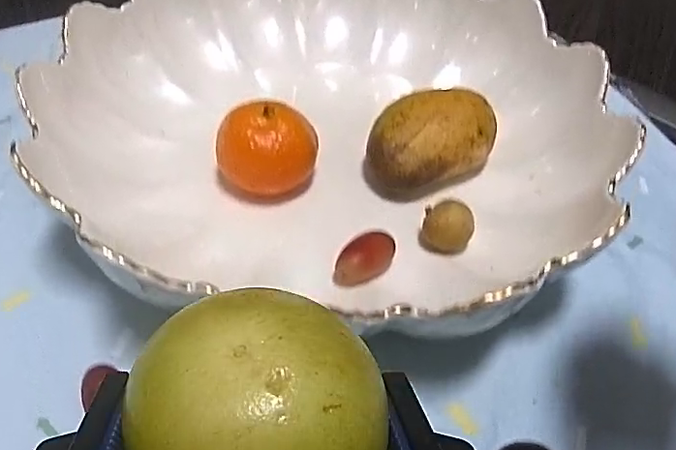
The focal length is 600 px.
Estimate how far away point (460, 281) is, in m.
0.236
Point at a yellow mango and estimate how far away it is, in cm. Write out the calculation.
Pixel: (431, 141)
Opposite edges: (409, 94), (448, 185)
Apparent span = √((448 - 409)² + (185 - 94)²) = 99 px
Physical span ≈ 4.7 cm
Distance = focal length × physical span / apparent span = 600 × 4.7 / 99 = 28.5 cm
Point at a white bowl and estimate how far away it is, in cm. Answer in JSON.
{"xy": [107, 119], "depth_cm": 28.9}
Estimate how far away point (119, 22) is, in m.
0.308
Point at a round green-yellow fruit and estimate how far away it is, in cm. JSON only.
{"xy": [257, 419], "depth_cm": 8.4}
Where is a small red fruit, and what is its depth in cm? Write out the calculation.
Pixel: (365, 257)
Opposite edges: (332, 276), (394, 241)
Apparent span = √((394 - 332)² + (276 - 241)²) = 71 px
Physical span ≈ 3.0 cm
Distance = focal length × physical span / apparent span = 600 × 3.0 / 71 = 25.4 cm
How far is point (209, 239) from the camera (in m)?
0.261
